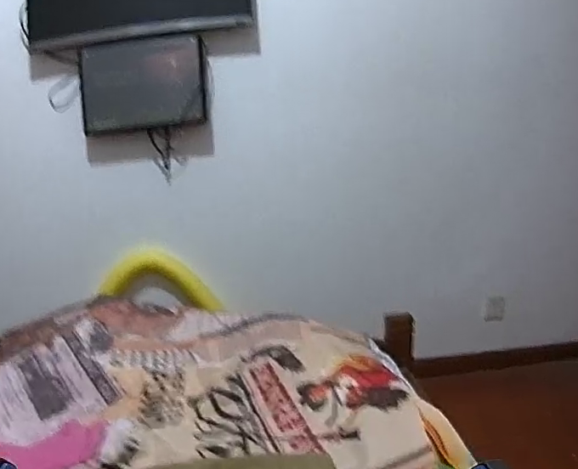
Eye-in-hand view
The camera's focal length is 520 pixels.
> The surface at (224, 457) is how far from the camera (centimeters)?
57.0 cm
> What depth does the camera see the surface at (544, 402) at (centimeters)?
170.4 cm
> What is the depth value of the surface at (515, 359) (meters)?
1.992 m
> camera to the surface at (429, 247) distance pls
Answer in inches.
73.9 in
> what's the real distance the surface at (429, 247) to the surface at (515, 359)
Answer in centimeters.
63.6 cm
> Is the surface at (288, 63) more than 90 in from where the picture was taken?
no
